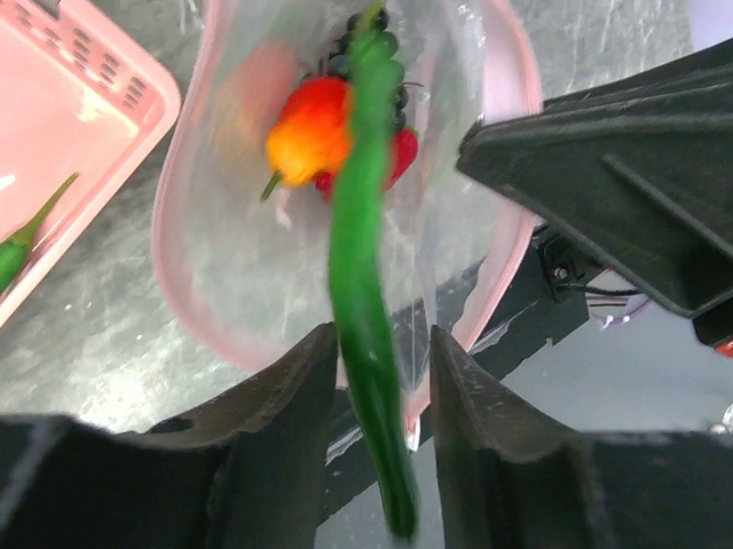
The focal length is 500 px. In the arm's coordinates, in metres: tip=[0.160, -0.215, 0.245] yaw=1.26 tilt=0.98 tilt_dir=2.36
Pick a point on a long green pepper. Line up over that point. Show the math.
Long green pepper: at (363, 351)
Going straight down, the gripper lands at: (205, 284)
Offset right in the image ≈ -0.010 m, after correcting for the viewing angle (in raw pixels, the point is right of the landing spot)
Offset up in the image ≈ -0.003 m
Image right, in the arm's axes = (cos(yaw), sin(yaw)) = (cos(1.26), sin(1.26)) = (0.306, 0.952)
Image up, in the arm's axes = (-sin(yaw), cos(yaw)) = (-0.952, 0.306)
Move = offset right * image right + offset up * image up = -0.010 * (0.306, 0.952) + (-0.003) * (-0.952, 0.306) = (0.000, -0.010) m
New position = tip + move = (0.160, -0.215) + (0.000, -0.010) = (0.160, -0.225) m
Length of the move = sqrt(0.000^2 + (-0.010)^2) = 0.010 m
Lined up already (within 0.02 m)? 0.010 < 0.02, so yes
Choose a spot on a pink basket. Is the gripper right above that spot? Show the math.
Pink basket: at (49, 100)
Going straight down, the gripper lands at: (205, 284)
Offset right in the image ≈ -0.086 m
Offset up in the image ≈ 0.109 m
Image right, in the arm's axes = (cos(yaw), sin(yaw)) = (cos(1.26), sin(1.26)) = (0.306, 0.952)
Image up, in the arm's axes = (-sin(yaw), cos(yaw)) = (-0.952, 0.306)
Move = offset right * image right + offset up * image up = -0.086 * (0.306, 0.952) + 0.109 * (-0.952, 0.306) = (-0.130, -0.049) m
New position = tip + move = (0.160, -0.215) + (-0.130, -0.049) = (0.030, -0.264) m
Length of the move = sqrt((-0.130)^2 + (-0.049)^2) = 0.139 m
Lined up (within 0.02 m)? 0.139 >= 0.02, so no
